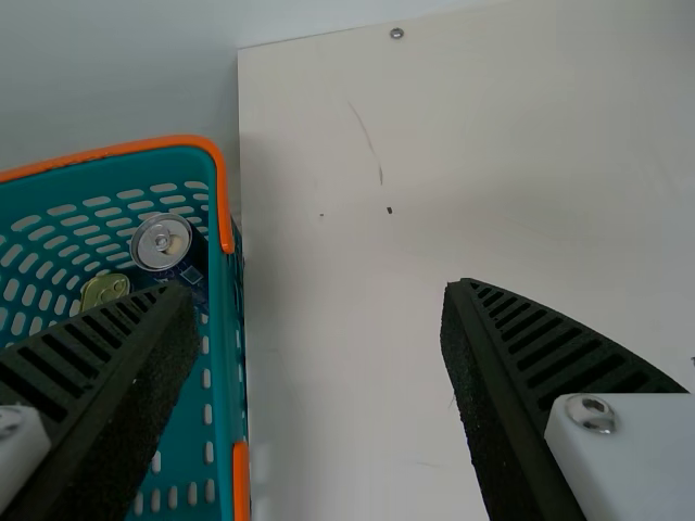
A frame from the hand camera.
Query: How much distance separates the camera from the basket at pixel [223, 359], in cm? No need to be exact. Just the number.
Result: 26
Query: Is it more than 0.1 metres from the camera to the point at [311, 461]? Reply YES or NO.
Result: YES
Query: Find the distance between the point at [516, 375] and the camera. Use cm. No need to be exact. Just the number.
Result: 8
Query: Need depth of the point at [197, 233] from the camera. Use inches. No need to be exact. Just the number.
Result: 14
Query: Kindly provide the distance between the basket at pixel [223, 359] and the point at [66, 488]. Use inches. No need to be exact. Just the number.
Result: 8
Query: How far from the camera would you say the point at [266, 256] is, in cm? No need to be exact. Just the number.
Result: 35
